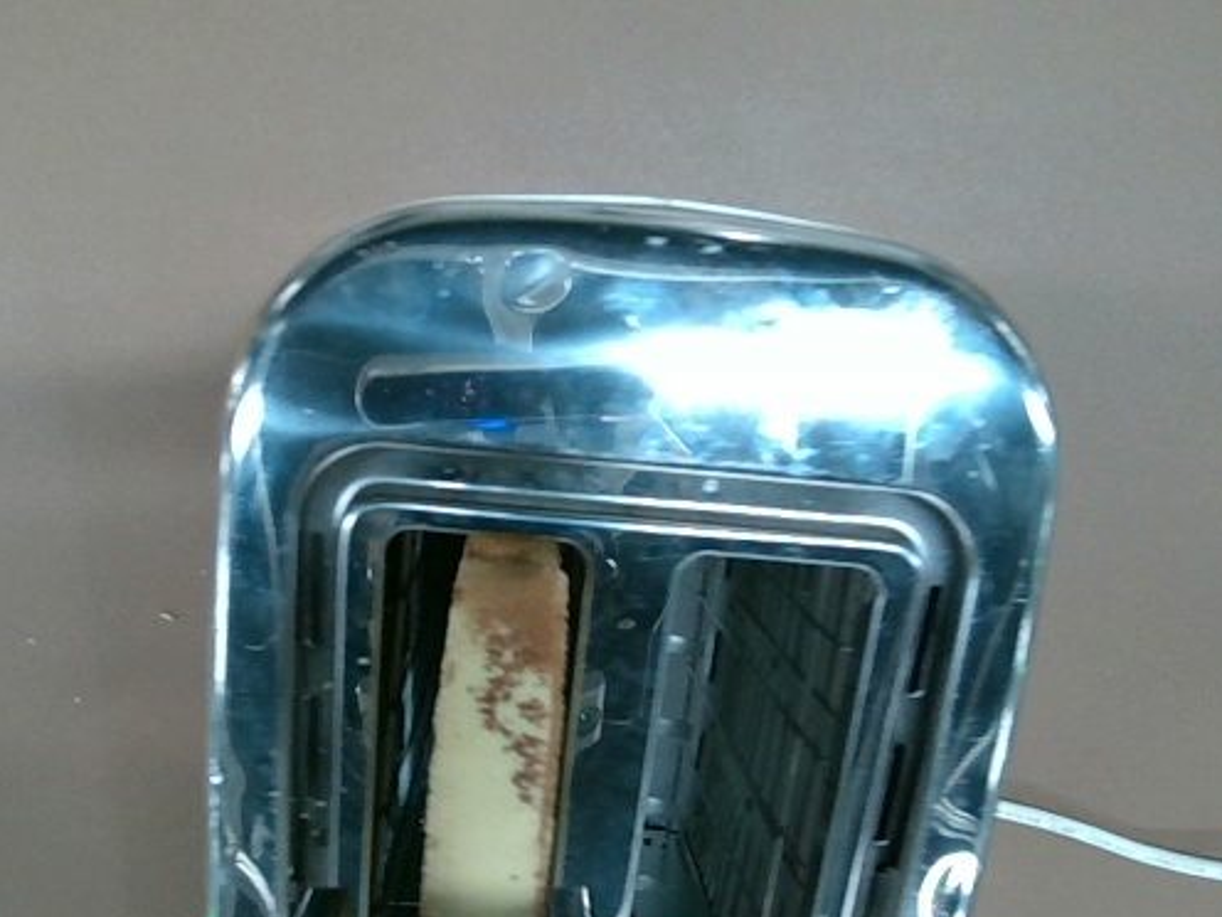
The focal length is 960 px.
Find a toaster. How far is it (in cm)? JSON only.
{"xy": [769, 430], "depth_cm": 15.9}
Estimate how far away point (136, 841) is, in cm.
38.2
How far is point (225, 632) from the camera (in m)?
0.172
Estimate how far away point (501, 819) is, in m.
0.149
